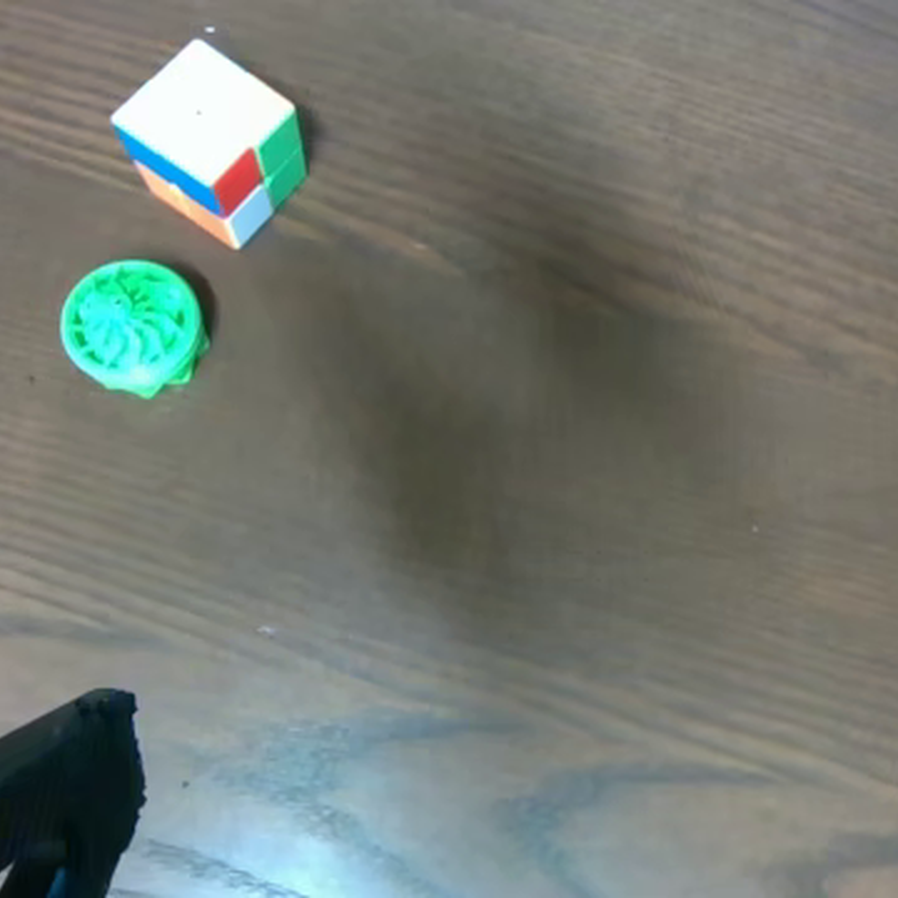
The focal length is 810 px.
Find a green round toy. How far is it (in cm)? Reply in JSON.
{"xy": [135, 337], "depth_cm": 31.4}
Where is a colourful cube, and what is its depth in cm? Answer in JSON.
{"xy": [205, 125], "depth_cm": 31.1}
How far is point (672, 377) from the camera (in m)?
0.365
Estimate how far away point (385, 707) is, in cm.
31.5
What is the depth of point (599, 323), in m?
0.367
